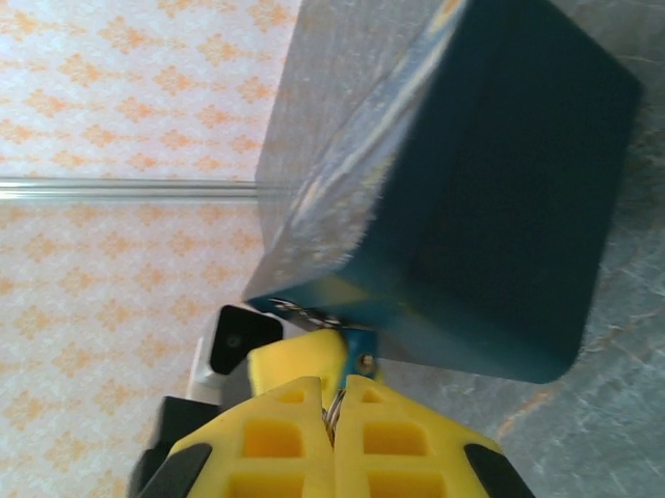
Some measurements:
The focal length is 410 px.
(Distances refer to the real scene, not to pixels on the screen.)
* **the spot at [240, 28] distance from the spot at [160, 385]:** 0.597 meters
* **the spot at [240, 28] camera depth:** 0.566 meters
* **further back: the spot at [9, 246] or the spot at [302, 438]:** the spot at [9, 246]
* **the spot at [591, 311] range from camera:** 0.175 meters
